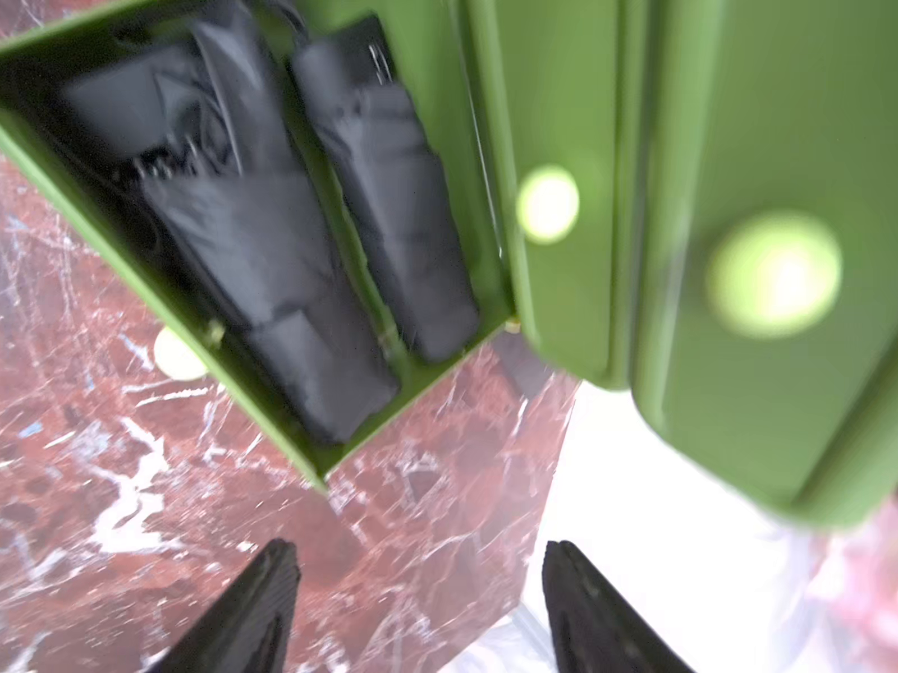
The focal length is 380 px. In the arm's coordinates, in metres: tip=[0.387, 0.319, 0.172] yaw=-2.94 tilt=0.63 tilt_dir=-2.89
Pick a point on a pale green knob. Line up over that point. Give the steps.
Pale green knob: at (777, 260)
Going straight down, the gripper lands at: (285, 374)
Error right in the image: about 0.075 m
Error up in the image: about 0.065 m
Image right, in the arm's axes = (cos(yaw), sin(yaw)) = (cos(-2.94), sin(-2.94)) = (-0.980, -0.200)
Image up, in the arm's axes = (-sin(yaw), cos(yaw)) = (0.200, -0.980)
Move = error right * image right + error up * image up = 0.075 * (-0.980, -0.200) + 0.065 * (0.200, -0.980) = (-0.060, -0.079) m
Goal = tip + move = (0.387, 0.319) + (-0.060, -0.079) = (0.327, 0.240) m
Distance to move = sqrt((-0.060)^2 + (-0.079)^2) = 0.099 m
Lined up before moving (within 0.02 m)? 0.099 >= 0.02, so no
